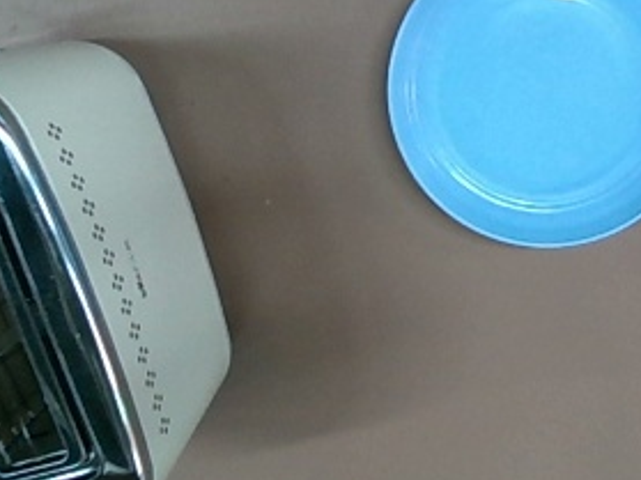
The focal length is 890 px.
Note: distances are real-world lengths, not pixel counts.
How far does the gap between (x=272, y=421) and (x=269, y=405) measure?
0.040 feet

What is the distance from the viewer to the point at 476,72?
542 mm

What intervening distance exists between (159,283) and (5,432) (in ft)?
0.333

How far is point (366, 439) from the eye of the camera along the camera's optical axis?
63.5cm

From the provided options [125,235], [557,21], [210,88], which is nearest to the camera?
[125,235]

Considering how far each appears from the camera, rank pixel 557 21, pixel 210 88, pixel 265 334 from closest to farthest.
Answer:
pixel 557 21 → pixel 210 88 → pixel 265 334

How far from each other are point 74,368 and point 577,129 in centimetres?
31.8

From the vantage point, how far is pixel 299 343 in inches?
24.43

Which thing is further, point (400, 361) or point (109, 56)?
point (400, 361)

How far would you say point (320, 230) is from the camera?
1.953 ft

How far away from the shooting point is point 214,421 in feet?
2.120

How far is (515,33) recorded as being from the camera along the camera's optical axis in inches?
20.93

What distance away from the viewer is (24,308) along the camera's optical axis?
437 millimetres

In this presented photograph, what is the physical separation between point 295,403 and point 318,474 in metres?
0.056

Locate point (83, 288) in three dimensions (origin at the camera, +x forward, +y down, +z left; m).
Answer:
(0.434, 0.021, 0.106)

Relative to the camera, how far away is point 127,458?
0.454 meters

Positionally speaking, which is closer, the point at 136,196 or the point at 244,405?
the point at 136,196

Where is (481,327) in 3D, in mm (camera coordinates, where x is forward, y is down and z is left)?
(600, 59, -109)

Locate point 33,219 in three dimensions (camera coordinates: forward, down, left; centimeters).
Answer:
(42.2, -1.0, 12.6)

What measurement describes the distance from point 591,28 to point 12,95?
1.067 feet

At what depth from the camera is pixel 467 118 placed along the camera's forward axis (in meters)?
0.551

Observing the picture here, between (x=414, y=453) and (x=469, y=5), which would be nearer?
(x=469, y=5)

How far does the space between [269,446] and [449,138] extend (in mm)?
251
